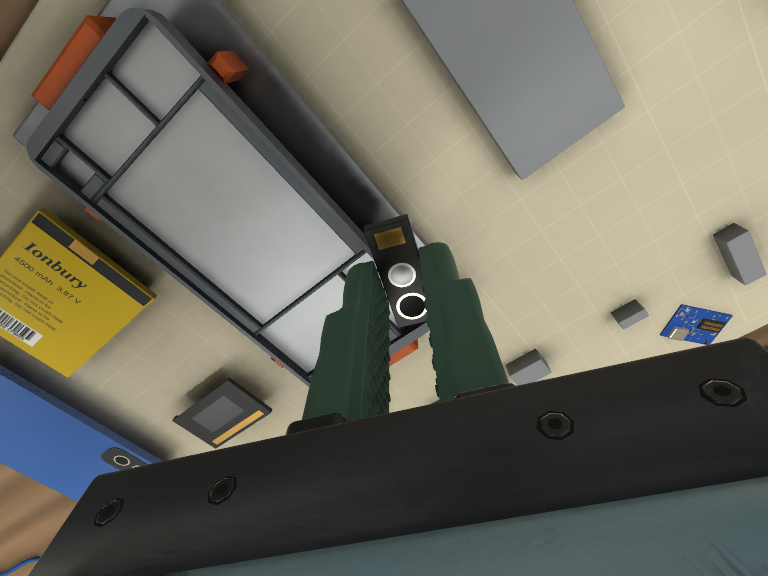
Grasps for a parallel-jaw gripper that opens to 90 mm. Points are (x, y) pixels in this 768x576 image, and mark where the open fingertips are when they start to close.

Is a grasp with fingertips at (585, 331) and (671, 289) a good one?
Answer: Yes

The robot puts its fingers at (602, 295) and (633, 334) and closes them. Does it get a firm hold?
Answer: Yes

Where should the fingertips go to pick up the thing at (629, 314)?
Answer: [[615, 292], [637, 327]]

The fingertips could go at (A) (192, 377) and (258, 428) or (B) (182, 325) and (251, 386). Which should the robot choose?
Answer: A

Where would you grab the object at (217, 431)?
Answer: [[190, 378], [261, 428]]

